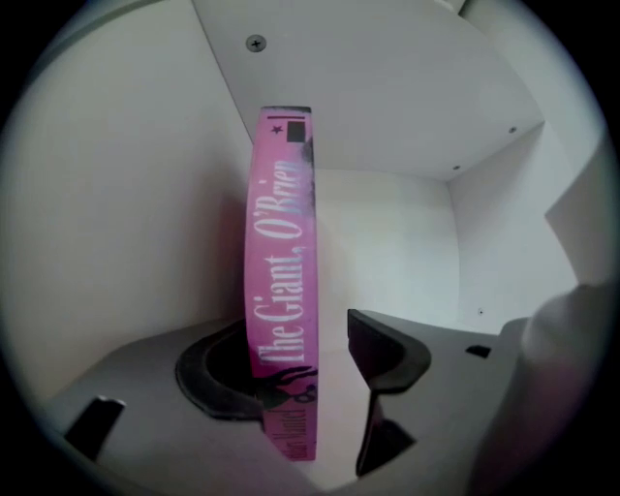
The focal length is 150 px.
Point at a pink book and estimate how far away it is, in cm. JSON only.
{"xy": [281, 263], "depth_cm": 5.3}
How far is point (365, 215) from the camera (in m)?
0.221
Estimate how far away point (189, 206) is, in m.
0.066
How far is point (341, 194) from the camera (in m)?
0.223
